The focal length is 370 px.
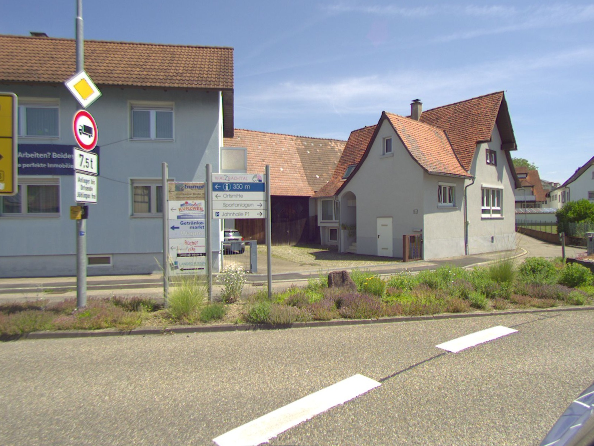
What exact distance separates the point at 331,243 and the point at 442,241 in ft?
31.5

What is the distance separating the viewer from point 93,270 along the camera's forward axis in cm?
1261

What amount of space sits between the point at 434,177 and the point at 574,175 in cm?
7697

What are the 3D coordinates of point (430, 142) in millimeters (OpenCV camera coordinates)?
(7214, -4175, 19991)

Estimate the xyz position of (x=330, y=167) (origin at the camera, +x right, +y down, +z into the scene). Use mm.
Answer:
(2871, -4651, 31978)

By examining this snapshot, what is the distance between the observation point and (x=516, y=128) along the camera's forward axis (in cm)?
2253

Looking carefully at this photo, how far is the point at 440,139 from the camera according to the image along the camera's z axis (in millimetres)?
21148

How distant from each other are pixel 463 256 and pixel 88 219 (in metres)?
17.0

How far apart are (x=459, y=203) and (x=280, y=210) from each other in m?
12.6

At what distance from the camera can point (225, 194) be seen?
626cm

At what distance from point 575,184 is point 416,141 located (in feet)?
202

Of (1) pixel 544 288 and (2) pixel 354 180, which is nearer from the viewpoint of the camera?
(1) pixel 544 288

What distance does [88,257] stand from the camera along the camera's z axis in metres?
12.6

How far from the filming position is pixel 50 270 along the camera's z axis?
40.6 feet

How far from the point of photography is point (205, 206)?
618cm

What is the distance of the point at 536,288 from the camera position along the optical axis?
708cm

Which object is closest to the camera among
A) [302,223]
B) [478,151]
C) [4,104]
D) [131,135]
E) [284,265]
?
[4,104]

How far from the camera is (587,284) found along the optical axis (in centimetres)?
744

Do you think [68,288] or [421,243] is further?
[421,243]

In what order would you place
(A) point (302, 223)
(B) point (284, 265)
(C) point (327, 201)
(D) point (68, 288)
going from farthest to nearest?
(A) point (302, 223) → (C) point (327, 201) → (B) point (284, 265) → (D) point (68, 288)

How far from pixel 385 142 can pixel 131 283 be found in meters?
14.2

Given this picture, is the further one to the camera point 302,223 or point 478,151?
point 302,223

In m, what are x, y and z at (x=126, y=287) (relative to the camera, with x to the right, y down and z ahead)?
(-5.16, 1.87, 11.10)
